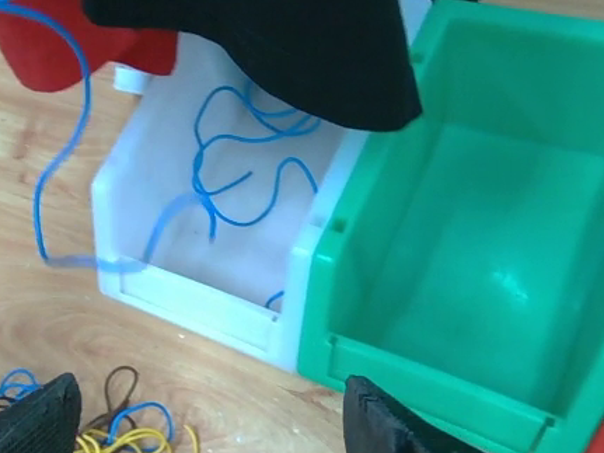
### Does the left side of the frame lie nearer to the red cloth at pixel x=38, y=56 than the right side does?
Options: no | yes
yes

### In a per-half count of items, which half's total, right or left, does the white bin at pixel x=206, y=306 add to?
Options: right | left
left

